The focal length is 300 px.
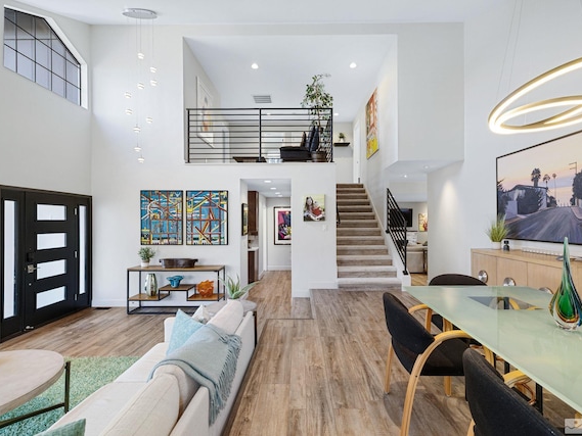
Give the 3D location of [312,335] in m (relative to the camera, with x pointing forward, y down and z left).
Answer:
(3.65, 1.43, -0.27)

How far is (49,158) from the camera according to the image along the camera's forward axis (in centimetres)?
481

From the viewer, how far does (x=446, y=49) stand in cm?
527

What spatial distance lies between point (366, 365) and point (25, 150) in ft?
17.5

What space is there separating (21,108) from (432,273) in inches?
308

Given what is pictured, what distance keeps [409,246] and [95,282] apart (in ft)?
25.6

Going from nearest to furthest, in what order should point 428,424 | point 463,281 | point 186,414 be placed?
point 186,414
point 428,424
point 463,281

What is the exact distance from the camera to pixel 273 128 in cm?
1051

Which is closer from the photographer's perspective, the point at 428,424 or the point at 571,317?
the point at 571,317

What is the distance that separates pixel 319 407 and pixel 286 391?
1.08 feet

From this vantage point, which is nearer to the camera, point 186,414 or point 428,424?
point 186,414

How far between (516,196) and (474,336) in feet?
11.0

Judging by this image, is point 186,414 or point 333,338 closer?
point 186,414

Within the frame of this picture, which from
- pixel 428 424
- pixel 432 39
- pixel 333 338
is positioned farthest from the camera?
pixel 432 39

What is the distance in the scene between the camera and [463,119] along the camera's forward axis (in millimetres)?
5207

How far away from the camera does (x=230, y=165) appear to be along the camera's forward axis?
565cm

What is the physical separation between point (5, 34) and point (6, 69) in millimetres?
542

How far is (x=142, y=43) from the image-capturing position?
5673 millimetres

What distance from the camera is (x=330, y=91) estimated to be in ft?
25.7

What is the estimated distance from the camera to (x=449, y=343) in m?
2.11

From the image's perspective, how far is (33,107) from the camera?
179 inches

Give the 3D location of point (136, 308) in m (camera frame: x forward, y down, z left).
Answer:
(5.47, 1.63, 2.75)

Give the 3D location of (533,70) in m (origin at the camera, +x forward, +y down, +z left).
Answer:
(3.72, -1.87, -3.08)
